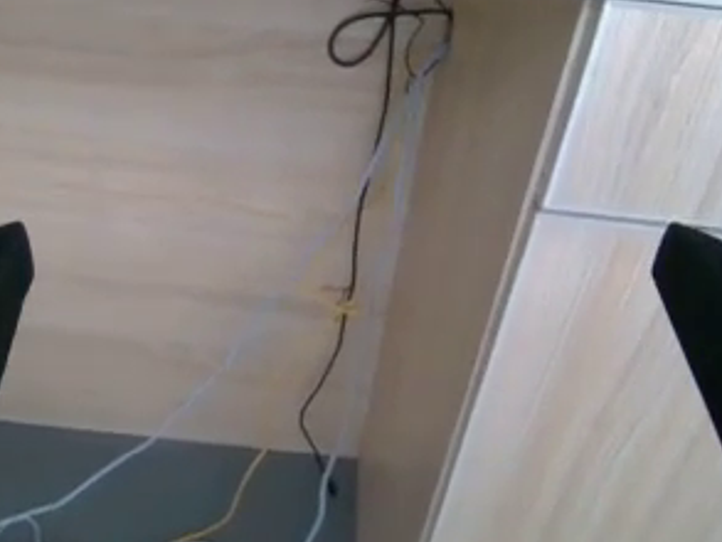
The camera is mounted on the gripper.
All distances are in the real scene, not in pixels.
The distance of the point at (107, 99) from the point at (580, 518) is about 75.8 centimeters.
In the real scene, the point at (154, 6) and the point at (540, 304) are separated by 64.5 centimeters, point to point.
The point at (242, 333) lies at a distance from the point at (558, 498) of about 67.3 centimeters.
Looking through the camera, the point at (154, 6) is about 96.2 centimeters away.
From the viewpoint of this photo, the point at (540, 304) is 57.3 centimeters away.
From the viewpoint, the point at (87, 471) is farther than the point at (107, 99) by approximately 27.0 centimeters.
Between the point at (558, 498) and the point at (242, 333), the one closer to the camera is the point at (558, 498).
